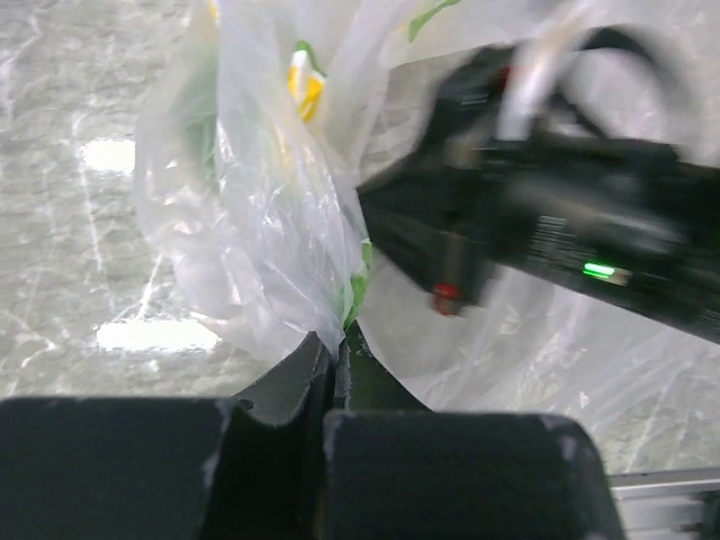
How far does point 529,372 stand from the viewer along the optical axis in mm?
343

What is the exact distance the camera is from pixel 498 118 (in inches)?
6.03

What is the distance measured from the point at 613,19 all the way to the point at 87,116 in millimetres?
372

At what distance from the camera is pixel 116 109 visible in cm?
27.4

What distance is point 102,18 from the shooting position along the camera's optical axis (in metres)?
0.267

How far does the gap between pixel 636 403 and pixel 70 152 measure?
460 mm

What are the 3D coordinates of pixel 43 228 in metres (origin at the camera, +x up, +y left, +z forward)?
(0.028, 0.199, 0.274)

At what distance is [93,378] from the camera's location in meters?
0.290

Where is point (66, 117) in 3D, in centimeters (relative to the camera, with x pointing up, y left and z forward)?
(9.6, 18.1, 27.0)

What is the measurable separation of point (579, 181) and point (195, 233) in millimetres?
226

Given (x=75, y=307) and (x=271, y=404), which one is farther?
(x=75, y=307)

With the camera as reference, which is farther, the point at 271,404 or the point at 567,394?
the point at 567,394

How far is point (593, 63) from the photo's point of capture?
0.319 metres

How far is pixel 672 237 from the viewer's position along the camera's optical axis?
0.449 feet

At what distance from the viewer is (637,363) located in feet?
1.179

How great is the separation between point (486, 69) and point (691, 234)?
8.8 cm

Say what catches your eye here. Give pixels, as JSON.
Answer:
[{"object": "film", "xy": [303, 84]}]
